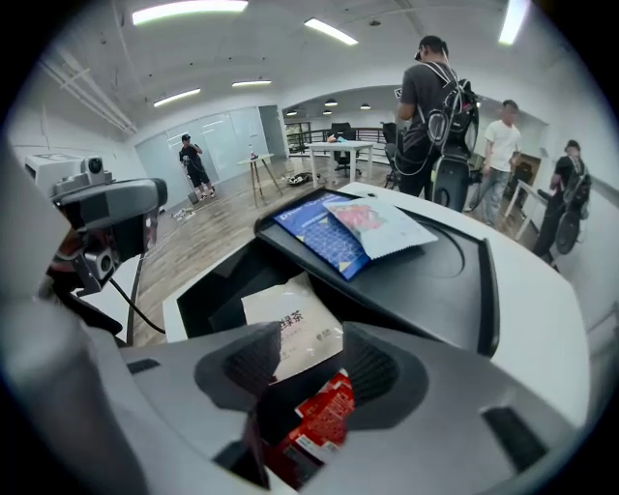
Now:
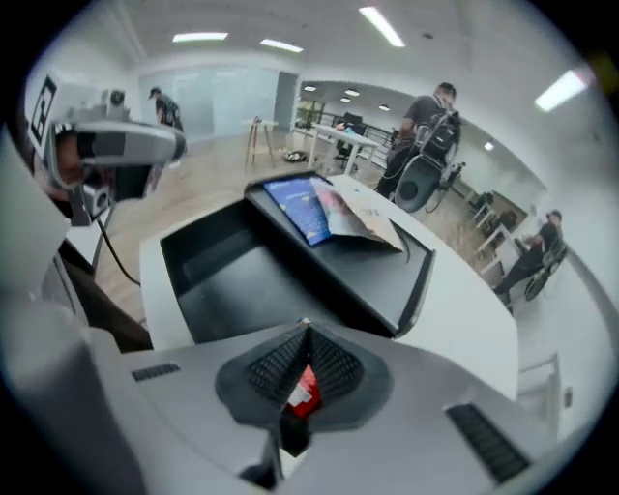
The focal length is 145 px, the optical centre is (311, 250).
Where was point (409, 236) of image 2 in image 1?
[452, 229]
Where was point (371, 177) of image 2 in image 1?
[378, 176]
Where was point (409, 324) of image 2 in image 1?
[491, 348]
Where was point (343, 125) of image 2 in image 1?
[334, 136]
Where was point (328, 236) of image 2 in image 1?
[366, 261]
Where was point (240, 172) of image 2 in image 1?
[252, 208]
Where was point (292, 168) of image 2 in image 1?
[300, 191]
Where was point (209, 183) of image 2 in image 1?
[226, 225]
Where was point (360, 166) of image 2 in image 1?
[363, 169]
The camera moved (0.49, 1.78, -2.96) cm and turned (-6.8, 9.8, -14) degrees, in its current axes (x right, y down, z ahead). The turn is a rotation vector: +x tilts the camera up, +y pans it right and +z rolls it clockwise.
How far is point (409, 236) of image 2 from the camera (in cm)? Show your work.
Same point in image 1: (452, 229)
Lens distortion: too large to triangulate
Depth ≈ 18.7 cm
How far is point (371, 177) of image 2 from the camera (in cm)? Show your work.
Same point in image 1: (378, 176)
Lens distortion: too large to triangulate
Depth ≈ 279.6 cm
